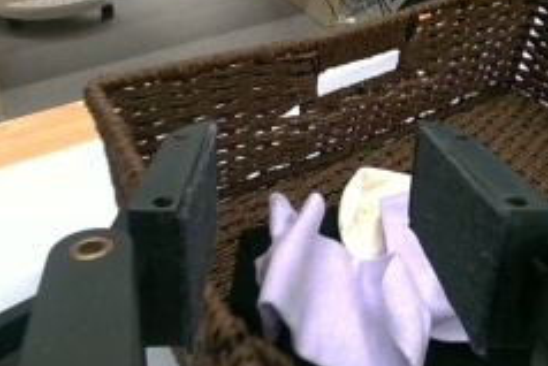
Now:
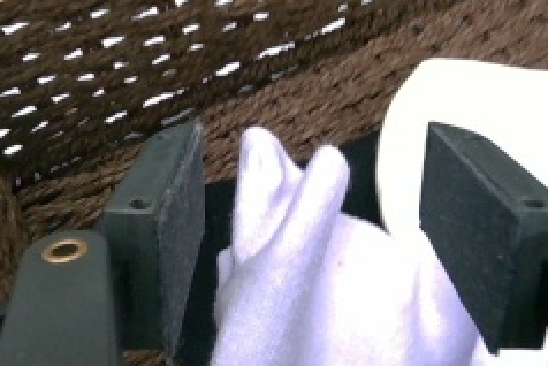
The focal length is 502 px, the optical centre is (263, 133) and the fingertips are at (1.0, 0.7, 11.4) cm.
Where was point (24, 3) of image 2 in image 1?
[170, 125]
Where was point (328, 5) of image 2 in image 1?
[310, 141]
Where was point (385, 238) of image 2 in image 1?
[344, 250]
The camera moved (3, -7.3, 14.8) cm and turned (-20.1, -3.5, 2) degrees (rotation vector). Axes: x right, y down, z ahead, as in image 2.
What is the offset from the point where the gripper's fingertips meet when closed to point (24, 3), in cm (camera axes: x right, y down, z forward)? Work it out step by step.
Same point in image 1: (170, 125)
Lens distortion: small
With the camera's turn undone = (170, 125) rotated by (20.1, 3.5, -2) degrees = (193, -56)
Shift in x = 193 − 24 = 169 px
Pixels from centre = 193 − 263 = -70 px
Depth = (focal length × move right − pixels from centre × move ahead) ÷ shift = (502 × 3 − (-70) × 14.8) ÷ 169 = (1506 − (-1036)) ÷ 169 = 2542 ÷ 169 = 15.0 cm
Right of the camera = (x − centre x) × depth ÷ focal length = (24 − 263) × 15.0 ÷ 502 = -7.1 cm
Down from the camera = (y − centre y) × depth ÷ focal length = (3 − 133) × 15.0 ÷ 502 = -3.9 cm
From the fingertips = (right, down, depth) − fingertips = (-7.1, -3.9, 15.0) − (1.0, 0.7, 11.4) = (-8.1, -4.6, 3.6) cm
Between the fingers? no
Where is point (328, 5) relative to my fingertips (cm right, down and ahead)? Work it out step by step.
Same point in image 1: (310, 141)
Lens distortion: small
With the camera's turn undone = (310, 141) rotated by (20.1, 3.5, -2) degrees = (342, -45)
Shift in y = -45 − 5 = -50 px
Pixels from centre = -45 − 133 = -178 px
Depth = (focal length × move down − pixels from centre × move ahead) ÷ shift = (502 × (-7.3) − (-178) × 14.8) ÷ (-50) = (-3664.6 − (-2634.4)) ÷ (-50) = -1030.2 ÷ (-50) = 20.6 cm
Right of the camera = (x − centre x) × depth ÷ focal length = (328 − 263) × 20.6 ÷ 502 = 2.7 cm
Down from the camera = (y − centre y) × depth ÷ focal length = (5 − 133) × 20.6 ÷ 502 = -5.3 cm
From the fingertips = (right, down, depth) − fingertips = (2.7, -5.3, 20.6) − (1.0, 0.7, 11.4) = (1.7, -6.0, 9.2) cm
Between the fingers? no
